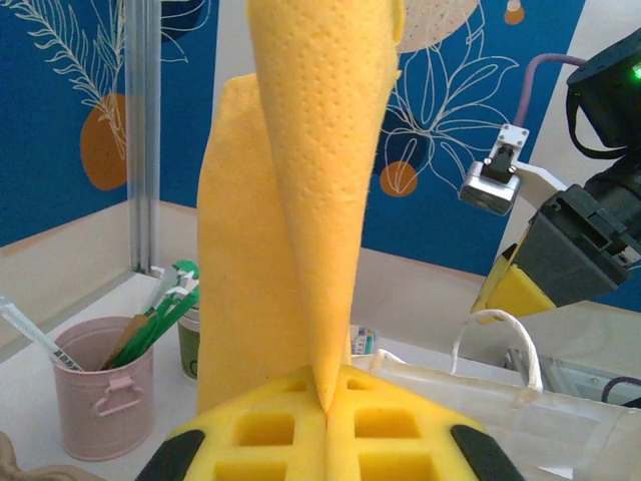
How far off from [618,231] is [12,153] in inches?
24.97

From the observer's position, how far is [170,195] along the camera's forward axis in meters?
0.755

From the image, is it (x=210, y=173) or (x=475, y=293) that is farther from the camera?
(x=475, y=293)

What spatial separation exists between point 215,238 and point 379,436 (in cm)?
6.3

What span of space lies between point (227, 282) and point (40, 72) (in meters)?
0.569

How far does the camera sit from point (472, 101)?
597mm

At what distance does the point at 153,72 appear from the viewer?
672mm

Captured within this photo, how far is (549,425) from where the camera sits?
0.643 ft

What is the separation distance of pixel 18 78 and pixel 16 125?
2.23 inches

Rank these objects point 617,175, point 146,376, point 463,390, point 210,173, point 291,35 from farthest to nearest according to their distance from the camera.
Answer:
point 146,376 > point 617,175 > point 463,390 > point 210,173 > point 291,35

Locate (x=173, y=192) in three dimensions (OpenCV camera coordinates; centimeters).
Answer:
(-28.2, -9.0, 75.2)

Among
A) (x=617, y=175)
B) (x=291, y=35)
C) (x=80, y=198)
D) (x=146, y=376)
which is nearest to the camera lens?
(x=291, y=35)

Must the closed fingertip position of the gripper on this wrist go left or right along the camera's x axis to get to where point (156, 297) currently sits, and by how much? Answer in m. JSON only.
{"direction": "left", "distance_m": 0.157}

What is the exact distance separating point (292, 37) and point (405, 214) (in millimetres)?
631

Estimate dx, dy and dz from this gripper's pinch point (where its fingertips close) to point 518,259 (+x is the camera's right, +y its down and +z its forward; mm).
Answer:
(118, -23, 145)

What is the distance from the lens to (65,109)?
55.4 centimetres

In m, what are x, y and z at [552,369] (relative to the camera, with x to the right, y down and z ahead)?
(0.398, 0.222, 0.671)

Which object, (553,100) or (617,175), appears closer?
(617,175)

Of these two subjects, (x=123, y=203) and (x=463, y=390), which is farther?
(x=123, y=203)

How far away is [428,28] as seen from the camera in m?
0.578

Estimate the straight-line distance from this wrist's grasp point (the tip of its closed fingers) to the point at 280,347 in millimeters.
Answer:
17

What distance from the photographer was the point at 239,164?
0.100m

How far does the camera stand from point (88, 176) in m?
0.626

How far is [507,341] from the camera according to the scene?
71.4cm

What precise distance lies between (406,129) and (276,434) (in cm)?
61.5

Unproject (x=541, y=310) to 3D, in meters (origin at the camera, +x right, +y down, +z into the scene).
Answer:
(0.132, 0.042, 0.235)

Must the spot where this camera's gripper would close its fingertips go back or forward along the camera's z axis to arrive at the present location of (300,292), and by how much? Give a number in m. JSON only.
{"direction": "back", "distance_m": 0.022}
